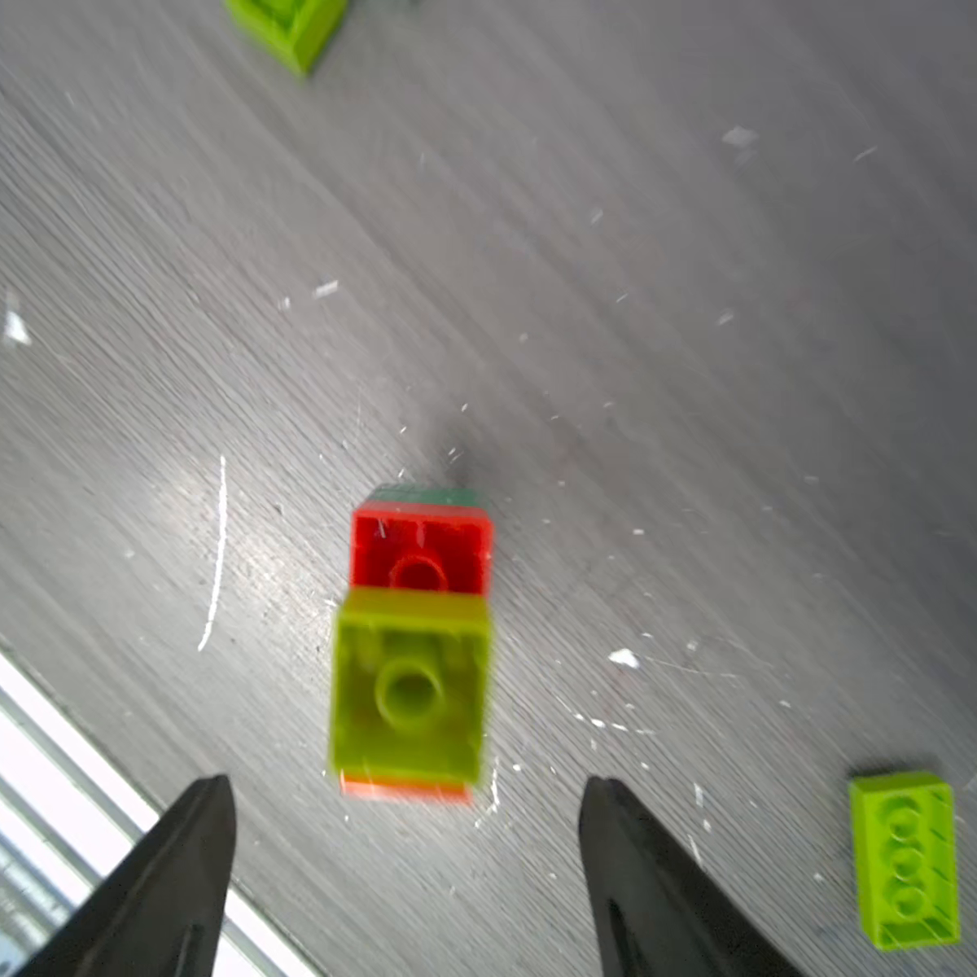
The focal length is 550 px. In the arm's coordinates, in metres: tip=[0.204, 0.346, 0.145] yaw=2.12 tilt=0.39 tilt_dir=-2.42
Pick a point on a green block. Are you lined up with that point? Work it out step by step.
Green block: at (409, 685)
Where the gripper would land: (430, 755)
Offset right in the picture ≈ -0.006 m
Offset up in the picture ≈ 0.012 m
Picture right, in the arm's axes = (cos(yaw), sin(yaw)) = (cos(2.12), sin(2.12)) = (-0.522, 0.853)
Picture up, in the arm's axes = (-sin(yaw), cos(yaw)) = (-0.853, -0.522)
Move = offset right × picture right + offset up × picture up = -0.006 × (-0.522, 0.853) + 0.012 × (-0.853, -0.522) = (-0.007, -0.011) m
New position = tip + move = (0.204, 0.346) + (-0.007, -0.011) = (0.197, 0.335) m
Length of the move = √((-0.007)² + (-0.011)²) = 0.013 m
Lined up (within 0.02 m)? 0.013 < 0.02, so yes
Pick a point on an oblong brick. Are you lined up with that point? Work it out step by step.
Oblong brick: at (904, 859)
Where the gripper would land: (430, 755)
Offset right in the picture ≈ 0.185 m
Offset up in the picture ≈ -0.094 m
Picture right, in the arm's axes = (cos(yaw), sin(yaw)) = (cos(2.12), sin(2.12)) = (-0.522, 0.853)
Picture up, in the arm's axes = (-sin(yaw), cos(yaw)) = (-0.853, -0.522)
Move = offset right × picture right + offset up × picture up = 0.185 × (-0.522, 0.853) + (-0.094) × (-0.853, -0.522) = (-0.016, 0.207) m
New position = tip + move = (0.204, 0.346) + (-0.016, 0.207) = (0.188, 0.553) m
Length of the move = √((-0.016)² + 0.207²) = 0.208 m
Lined up (within 0.02 m)? 0.208 ≥ 0.02, so no
